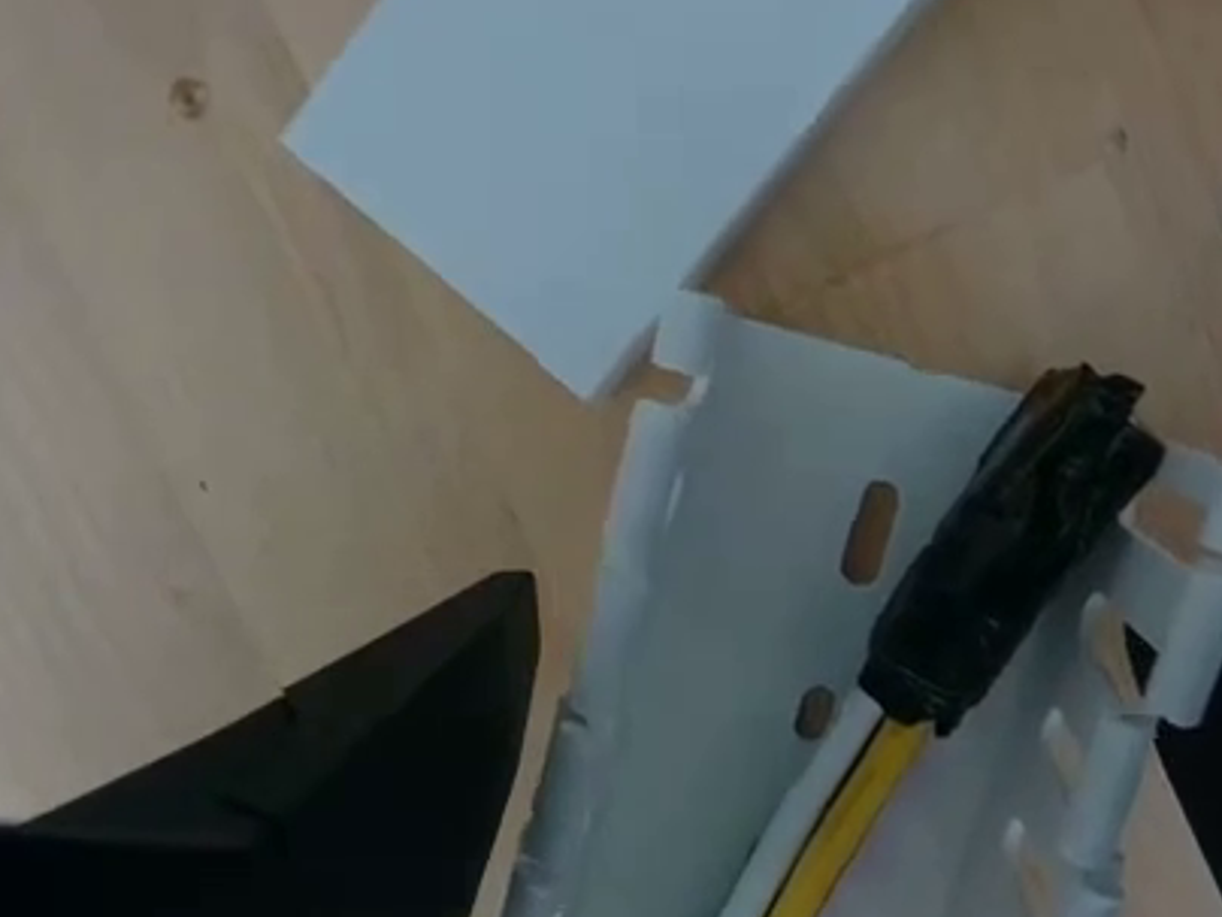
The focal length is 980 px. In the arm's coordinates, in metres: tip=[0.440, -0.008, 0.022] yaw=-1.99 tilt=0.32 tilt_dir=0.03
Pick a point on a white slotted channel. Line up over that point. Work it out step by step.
White slotted channel: at (733, 497)
Going straight down, the gripper lands at: (835, 597)
Gap right in the image ≈ -0.012 m
Gap up in the image ≈ 0.013 m
Image right, in the arm's axes = (cos(yaw), sin(yaw)) = (cos(-1.99), sin(-1.99)) = (-0.407, -0.913)
Image up, in the arm's axes = (-sin(yaw), cos(yaw)) = (0.913, -0.407)
Move = gap right × image right + gap up × image up = -0.012 × (-0.407, -0.913) + 0.013 × (0.913, -0.407) = (0.017, 0.006) m
Target = tip + move = (0.440, -0.008) + (0.017, 0.006) = (0.457, -0.002) m
Distance to move = √(0.017² + 0.006²) = 0.018 m
Lined up to begin with (within 0.02 m)? 0.018 < 0.02, so yes
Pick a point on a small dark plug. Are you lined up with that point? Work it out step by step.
Small dark plug: at (1011, 546)
Going straight down, the gripper lands at: (835, 597)
Gap right in the image ≈ 0.019 m
Gap up in the image ≈ 0.009 m
Image right, in the arm's axes = (cos(yaw), sin(yaw)) = (cos(-1.99), sin(-1.99)) = (-0.407, -0.913)
Image up, in the arm's axes = (-sin(yaw), cos(yaw)) = (0.913, -0.407)
Move = gap right × image right + gap up × image up = 0.019 × (-0.407, -0.913) + 0.009 × (0.913, -0.407) = (0.000, -0.021) m
Target = tip + move = (0.440, -0.008) + (0.000, -0.021) = (0.440, -0.029) m
Distance to move = √(0.000² + (-0.021)²) = 0.021 m
Lined up (within 0.02 m)? 0.021 ≥ 0.02, so no
